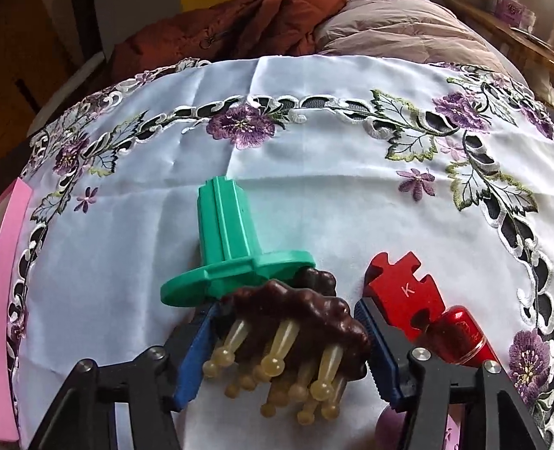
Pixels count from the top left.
**Guess how far the spot at (230,231) is from the lens. (Unit: millimeters)**
I'd say 117 millimetres.

**How much further from the lens than the spot at (434,366) is the spot at (410,261)? (Unit: millimeters)**
Just about 58 millimetres.

**Which of the spot at (406,208) and the spot at (258,127) is at the front, depth-wise?**
The spot at (406,208) is closer.

**Please tell me the depth of the spot at (354,351) as seen from the camera. (Unit: millimeters)**
The depth is 79 millimetres.

**In this picture, how far from the camera is the spot at (198,316)? (Unit: millimeters)**
96 millimetres from the camera.

**How far apart, point to point, are the spot at (406,208) and the spot at (434,366)? (Unit: millimeters)**
I get 107 millimetres.

